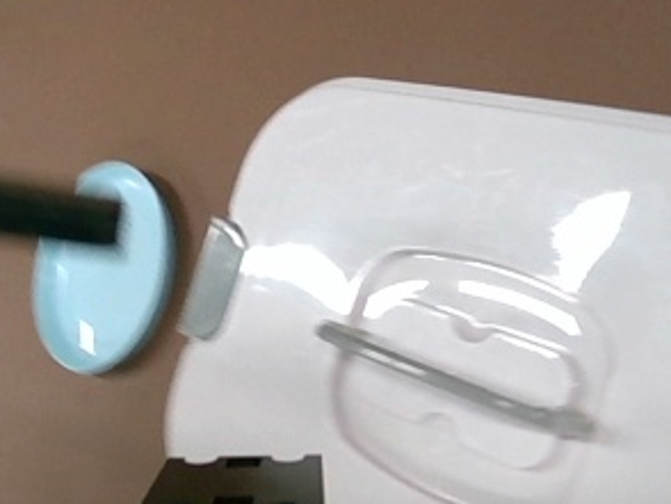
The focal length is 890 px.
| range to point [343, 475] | 38.4 cm. |
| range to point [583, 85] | 51.8 cm. |
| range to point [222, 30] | 73.1 cm. |
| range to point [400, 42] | 61.1 cm. |
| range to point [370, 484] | 37.5 cm. |
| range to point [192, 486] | 13.7 cm. |
